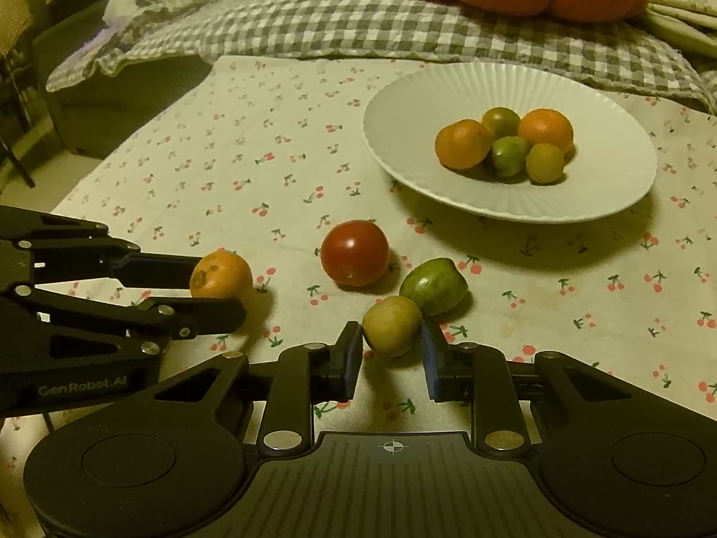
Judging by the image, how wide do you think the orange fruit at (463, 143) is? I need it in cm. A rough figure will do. That'd be about 4 cm.
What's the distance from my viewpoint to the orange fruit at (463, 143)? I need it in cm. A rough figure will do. That's 23 cm.
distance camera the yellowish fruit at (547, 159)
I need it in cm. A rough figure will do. I'd estimate 23 cm.
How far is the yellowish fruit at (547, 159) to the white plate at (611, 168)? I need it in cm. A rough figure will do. Around 5 cm, point to point.
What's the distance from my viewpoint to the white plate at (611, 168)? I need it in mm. It's roughly 226 mm from the lens.
